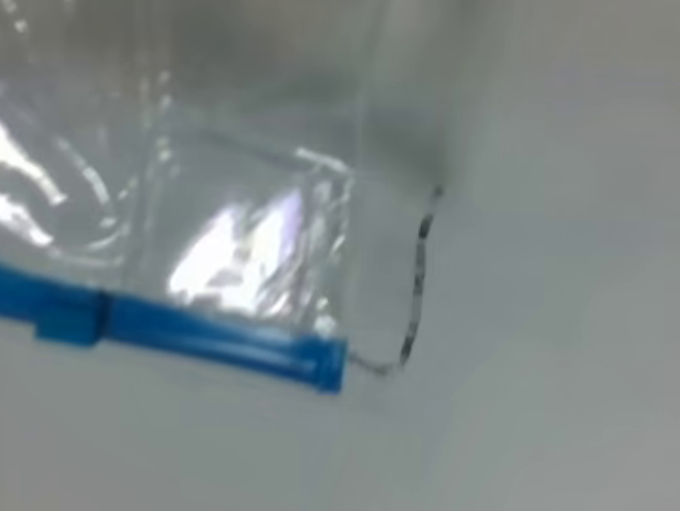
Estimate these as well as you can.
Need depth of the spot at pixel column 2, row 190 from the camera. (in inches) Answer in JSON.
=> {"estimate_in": 11.2}
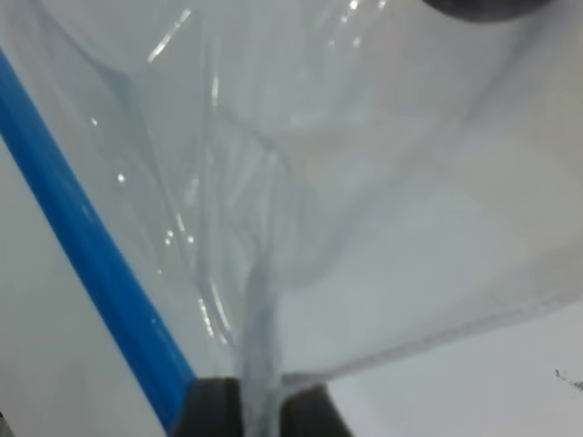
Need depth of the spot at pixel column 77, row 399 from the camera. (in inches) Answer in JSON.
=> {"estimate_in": 14.6}
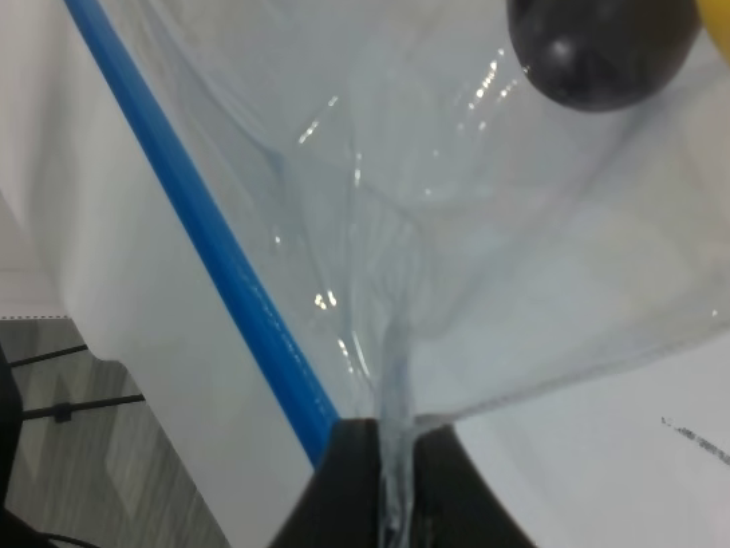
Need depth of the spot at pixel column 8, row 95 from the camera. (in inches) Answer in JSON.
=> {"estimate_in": 26.6}
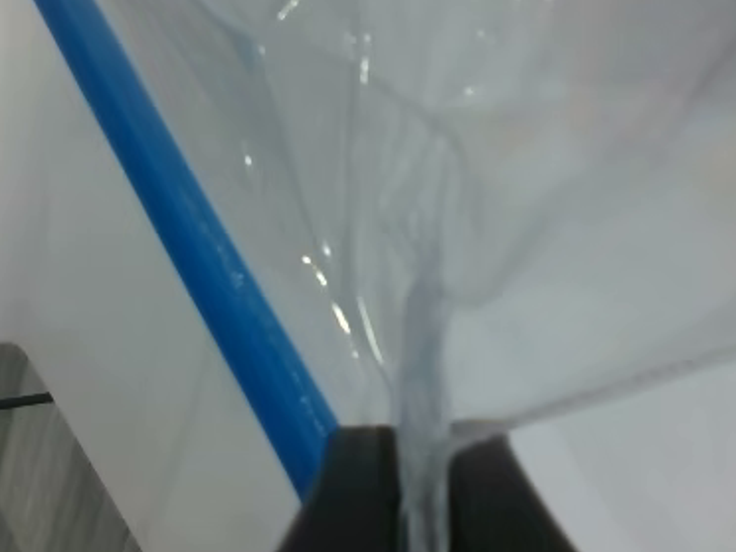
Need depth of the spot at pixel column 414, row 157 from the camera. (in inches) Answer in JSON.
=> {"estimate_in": 11.5}
